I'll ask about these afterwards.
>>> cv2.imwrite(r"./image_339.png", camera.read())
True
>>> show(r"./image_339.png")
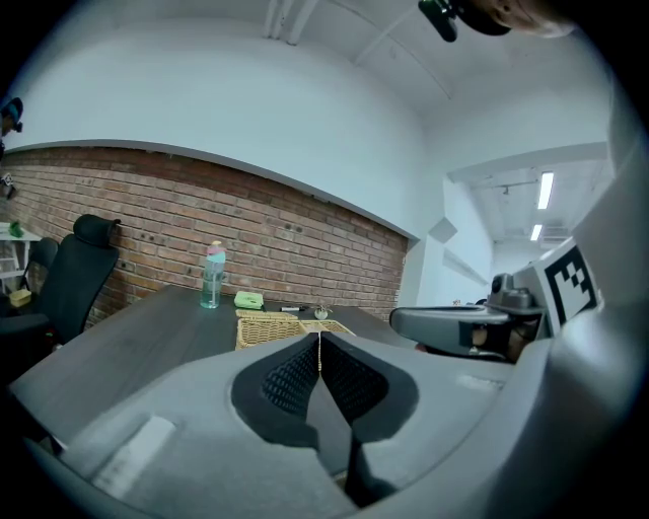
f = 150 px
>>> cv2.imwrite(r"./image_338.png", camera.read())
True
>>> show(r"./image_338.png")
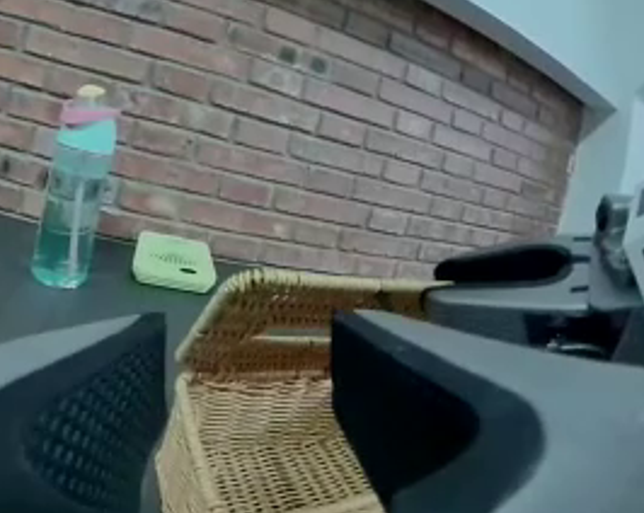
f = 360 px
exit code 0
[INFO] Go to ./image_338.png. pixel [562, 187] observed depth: 1217 millimetres
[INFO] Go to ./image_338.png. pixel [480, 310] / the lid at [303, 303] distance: 102 millimetres
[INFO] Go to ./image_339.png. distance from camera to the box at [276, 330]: 405 millimetres
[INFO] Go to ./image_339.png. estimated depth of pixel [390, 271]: 1285 millimetres
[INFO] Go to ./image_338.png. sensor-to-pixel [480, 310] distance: 216 millimetres
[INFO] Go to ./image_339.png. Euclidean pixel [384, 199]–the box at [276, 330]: 1076 millimetres
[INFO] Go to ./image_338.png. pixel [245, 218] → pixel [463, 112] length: 632 millimetres
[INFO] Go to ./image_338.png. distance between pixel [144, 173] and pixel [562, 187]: 1342 millimetres
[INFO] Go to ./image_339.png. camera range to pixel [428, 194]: 1240 millimetres
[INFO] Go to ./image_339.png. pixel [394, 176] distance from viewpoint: 1097 millimetres
